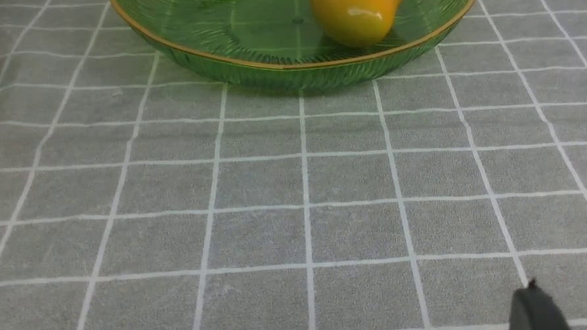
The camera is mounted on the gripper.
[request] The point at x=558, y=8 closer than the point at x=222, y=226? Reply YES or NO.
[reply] NO
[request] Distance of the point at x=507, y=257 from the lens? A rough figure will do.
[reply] Looks like 27 cm.
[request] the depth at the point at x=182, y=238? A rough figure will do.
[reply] The point at x=182, y=238 sits about 29 cm away.
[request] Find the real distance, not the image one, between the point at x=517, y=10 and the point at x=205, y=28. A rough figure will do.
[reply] Roughly 23 cm.
